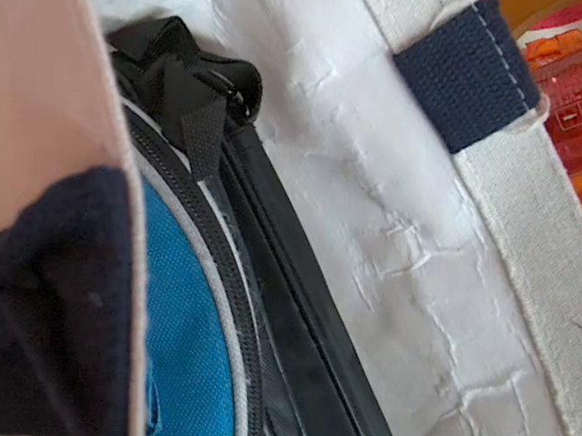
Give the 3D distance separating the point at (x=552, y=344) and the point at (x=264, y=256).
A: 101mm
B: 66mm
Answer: A
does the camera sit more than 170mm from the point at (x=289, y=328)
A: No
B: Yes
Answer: B
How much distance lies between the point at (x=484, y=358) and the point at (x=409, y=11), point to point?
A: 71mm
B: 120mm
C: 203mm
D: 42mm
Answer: B
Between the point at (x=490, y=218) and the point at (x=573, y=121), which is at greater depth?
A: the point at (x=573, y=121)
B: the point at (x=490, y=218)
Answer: A
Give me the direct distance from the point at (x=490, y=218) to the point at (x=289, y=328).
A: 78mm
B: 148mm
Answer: A
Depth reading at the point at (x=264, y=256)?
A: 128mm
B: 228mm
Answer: B
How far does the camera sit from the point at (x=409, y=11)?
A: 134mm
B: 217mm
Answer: B
